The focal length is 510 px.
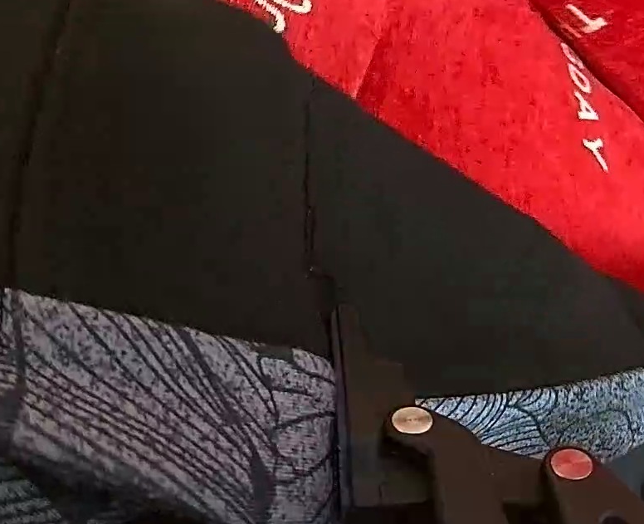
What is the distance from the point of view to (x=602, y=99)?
39.7 cm

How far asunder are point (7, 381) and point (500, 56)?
339 mm

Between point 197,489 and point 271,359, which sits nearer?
point 197,489

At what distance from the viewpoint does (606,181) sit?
0.347 m

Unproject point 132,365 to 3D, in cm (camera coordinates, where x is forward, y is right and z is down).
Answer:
(7.8, -3.0, 1.7)

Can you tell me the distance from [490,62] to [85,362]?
31.2cm

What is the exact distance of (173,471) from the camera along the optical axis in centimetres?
7.1

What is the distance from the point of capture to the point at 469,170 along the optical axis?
260 millimetres

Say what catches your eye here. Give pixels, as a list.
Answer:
- pants (159,162)

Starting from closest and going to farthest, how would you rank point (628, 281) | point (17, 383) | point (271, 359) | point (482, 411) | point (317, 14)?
point (17, 383)
point (271, 359)
point (482, 411)
point (317, 14)
point (628, 281)

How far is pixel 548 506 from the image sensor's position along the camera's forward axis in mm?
68

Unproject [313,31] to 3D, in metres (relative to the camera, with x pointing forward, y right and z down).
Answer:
(0.233, -0.004, -0.112)

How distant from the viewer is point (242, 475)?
78 millimetres

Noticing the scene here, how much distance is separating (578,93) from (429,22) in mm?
160

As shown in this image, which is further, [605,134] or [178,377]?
[605,134]

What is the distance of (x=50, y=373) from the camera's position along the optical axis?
70 millimetres

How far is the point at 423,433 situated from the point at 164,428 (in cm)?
4.1

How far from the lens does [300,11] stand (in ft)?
0.751
